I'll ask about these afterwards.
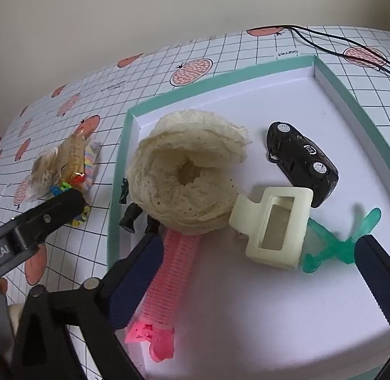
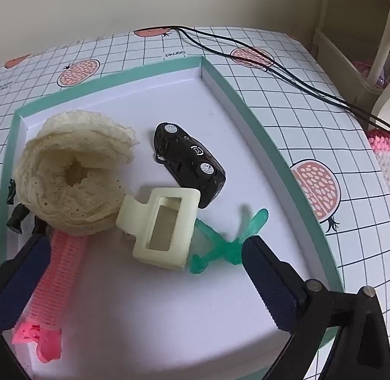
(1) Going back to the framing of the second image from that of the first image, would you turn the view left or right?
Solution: Right
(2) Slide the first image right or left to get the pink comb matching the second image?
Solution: Left
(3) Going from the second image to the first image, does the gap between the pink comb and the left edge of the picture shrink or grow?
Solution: Grow
